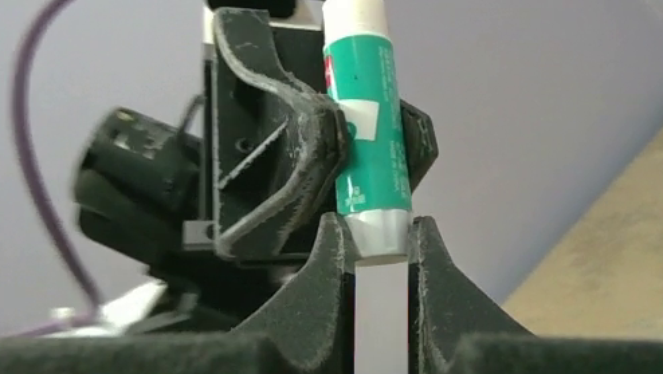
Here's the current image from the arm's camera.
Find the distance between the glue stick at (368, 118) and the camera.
roughly 0.143 m
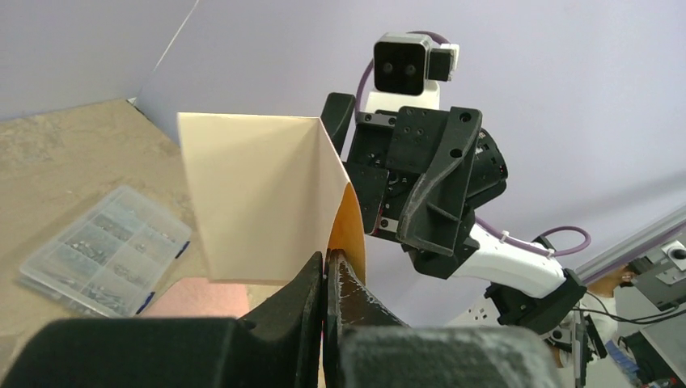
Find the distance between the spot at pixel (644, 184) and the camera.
roughly 0.731 m
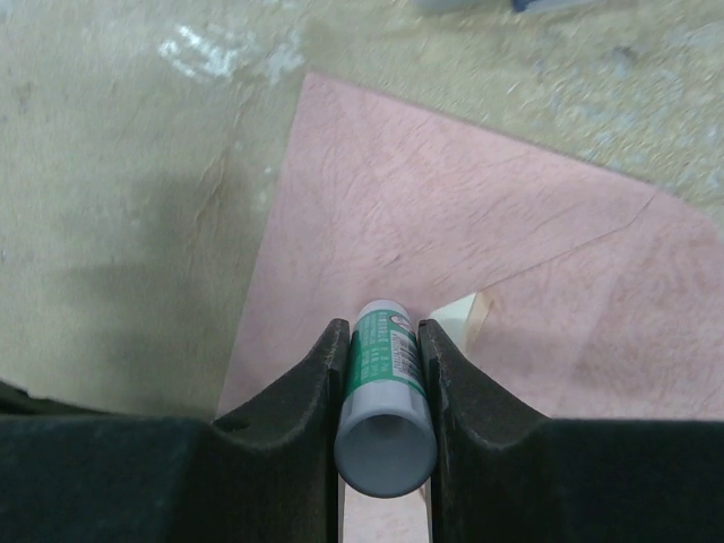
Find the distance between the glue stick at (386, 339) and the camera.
roughly 0.124 m
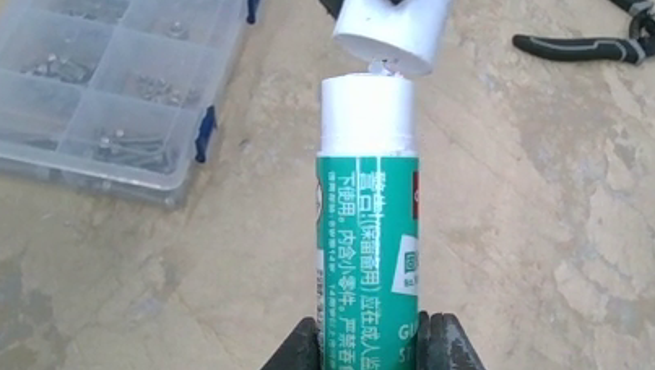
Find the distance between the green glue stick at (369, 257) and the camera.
roughly 0.124 m
